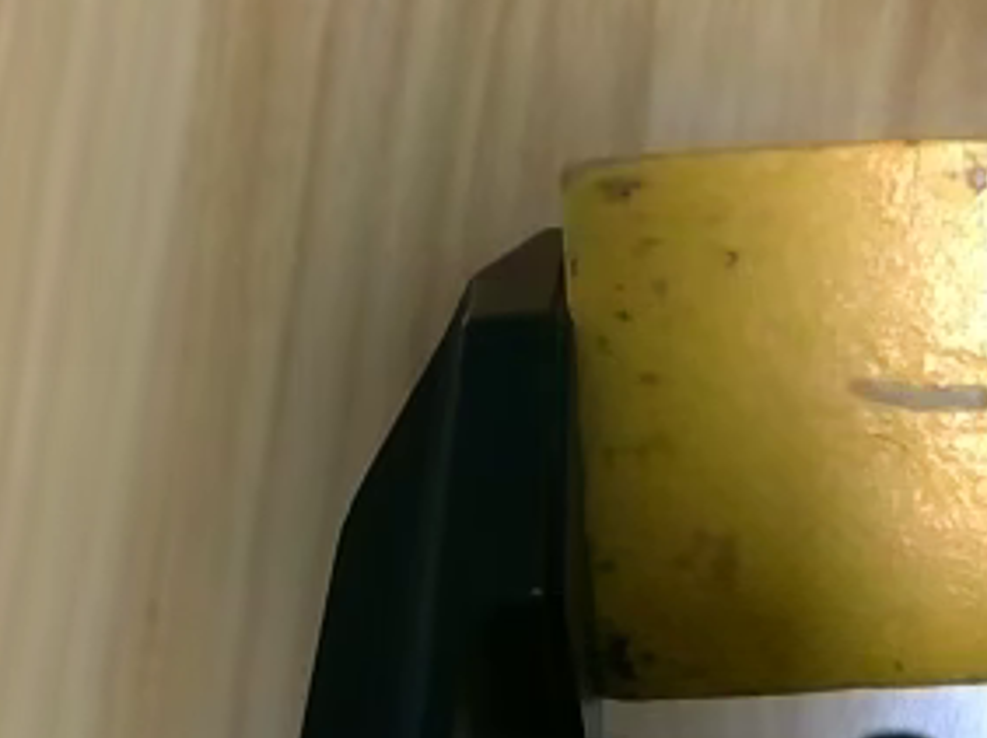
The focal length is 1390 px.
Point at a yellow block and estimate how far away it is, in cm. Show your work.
Pixel: (862, 355)
Edge pixels: (841, 148), (875, 683)
Apparent size = sqrt((875 - 841)^2 + (683 - 148)^2) = 536 px
Actual size: about 4.1 cm
Distance from the camera = focal length * actual size / apparent size = 1390 * 4.1 / 536 = 10.6 cm
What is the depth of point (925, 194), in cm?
10.7
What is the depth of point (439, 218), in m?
0.245
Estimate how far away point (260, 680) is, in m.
0.232
